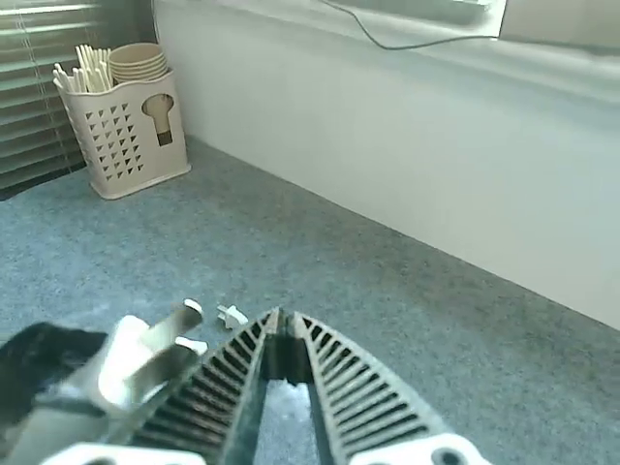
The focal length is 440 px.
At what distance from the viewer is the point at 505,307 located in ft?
1.66

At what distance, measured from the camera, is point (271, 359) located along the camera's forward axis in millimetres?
112

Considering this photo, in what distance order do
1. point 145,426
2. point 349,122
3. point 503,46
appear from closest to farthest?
point 145,426
point 503,46
point 349,122

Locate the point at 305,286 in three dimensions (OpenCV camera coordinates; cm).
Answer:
(-1.9, 6.4, 52.3)

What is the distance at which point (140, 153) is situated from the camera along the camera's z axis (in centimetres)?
65.3

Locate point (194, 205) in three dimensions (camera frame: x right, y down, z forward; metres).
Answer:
(-0.187, -0.040, 0.641)

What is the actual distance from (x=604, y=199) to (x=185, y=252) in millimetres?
476

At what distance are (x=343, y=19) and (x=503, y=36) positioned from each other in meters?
0.19

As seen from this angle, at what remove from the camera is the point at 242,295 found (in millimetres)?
507

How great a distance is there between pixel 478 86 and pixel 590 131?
0.12 metres

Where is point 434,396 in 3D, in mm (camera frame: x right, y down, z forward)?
(108, 156, 417)

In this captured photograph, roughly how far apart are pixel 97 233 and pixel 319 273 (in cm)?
30.2

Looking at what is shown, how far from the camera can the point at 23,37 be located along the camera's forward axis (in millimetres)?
628

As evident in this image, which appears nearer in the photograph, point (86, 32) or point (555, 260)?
point (555, 260)

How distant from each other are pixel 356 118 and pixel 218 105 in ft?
0.90

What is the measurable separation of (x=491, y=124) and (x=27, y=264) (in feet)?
1.85

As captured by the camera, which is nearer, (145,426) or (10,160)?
(145,426)

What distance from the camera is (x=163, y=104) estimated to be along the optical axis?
25.74 inches

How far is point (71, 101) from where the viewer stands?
1.854ft

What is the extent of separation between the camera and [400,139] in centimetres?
54.4

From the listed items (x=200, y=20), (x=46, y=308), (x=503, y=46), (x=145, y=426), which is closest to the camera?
(x=145, y=426)

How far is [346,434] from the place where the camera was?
0.263ft
